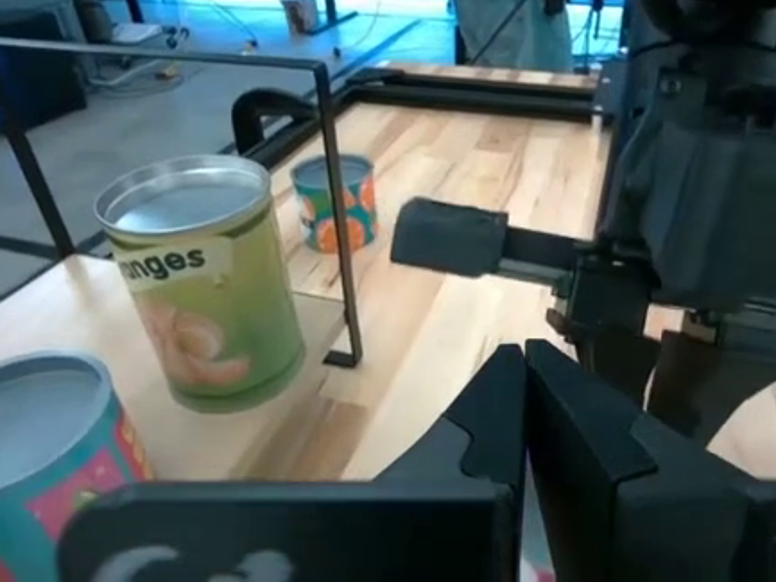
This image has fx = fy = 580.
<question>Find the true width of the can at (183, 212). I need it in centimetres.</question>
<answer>6.0 cm</answer>
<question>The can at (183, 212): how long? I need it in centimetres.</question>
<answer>11.4 cm</answer>
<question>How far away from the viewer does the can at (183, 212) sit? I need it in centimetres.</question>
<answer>22.4 cm</answer>
